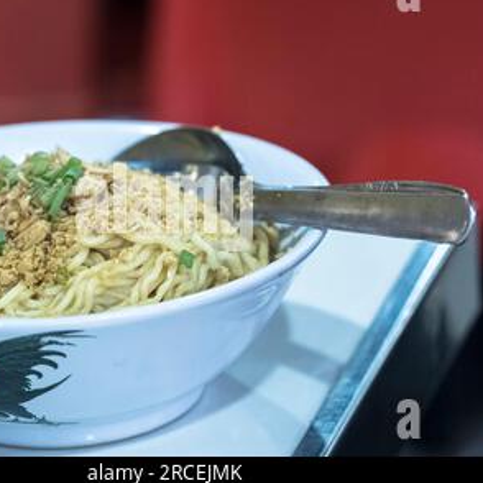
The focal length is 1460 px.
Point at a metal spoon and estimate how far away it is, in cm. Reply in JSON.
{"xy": [312, 199], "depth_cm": 50.3}
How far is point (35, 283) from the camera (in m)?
0.495
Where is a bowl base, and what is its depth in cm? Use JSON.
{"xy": [69, 431], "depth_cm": 48.4}
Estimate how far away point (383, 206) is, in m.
0.473
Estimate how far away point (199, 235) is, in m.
0.514
